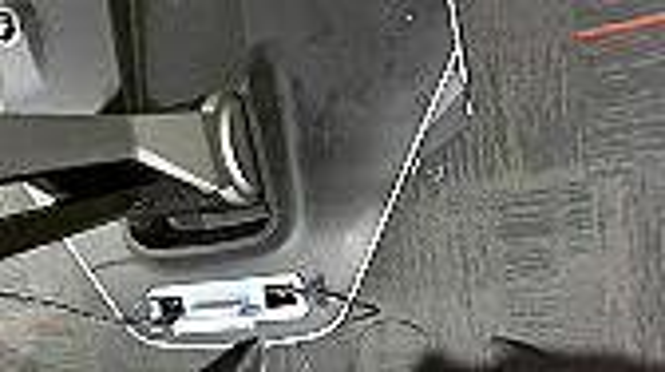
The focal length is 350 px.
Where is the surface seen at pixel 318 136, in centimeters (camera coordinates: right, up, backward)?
(-0.5, 6.1, -40.0)

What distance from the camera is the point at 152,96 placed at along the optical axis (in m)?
0.479

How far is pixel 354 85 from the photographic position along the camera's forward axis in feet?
1.267

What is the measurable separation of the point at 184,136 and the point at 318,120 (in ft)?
0.483

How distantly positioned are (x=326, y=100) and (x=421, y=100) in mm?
105

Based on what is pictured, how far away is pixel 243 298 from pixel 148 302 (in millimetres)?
146

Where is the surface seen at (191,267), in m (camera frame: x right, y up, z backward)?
(-0.171, -0.102, -0.451)

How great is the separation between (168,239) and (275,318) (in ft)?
0.581

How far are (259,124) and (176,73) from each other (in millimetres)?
160

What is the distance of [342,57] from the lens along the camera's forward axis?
1.271ft

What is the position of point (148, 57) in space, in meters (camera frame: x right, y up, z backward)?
(-0.245, 0.185, -0.483)

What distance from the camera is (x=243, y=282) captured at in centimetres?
43.3

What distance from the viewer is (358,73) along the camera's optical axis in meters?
0.384

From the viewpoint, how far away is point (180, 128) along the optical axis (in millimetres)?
334

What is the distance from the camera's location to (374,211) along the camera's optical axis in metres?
0.392

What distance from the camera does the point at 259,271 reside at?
42.9 centimetres

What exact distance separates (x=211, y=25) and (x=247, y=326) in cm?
38.6

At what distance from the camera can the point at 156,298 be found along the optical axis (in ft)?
1.534
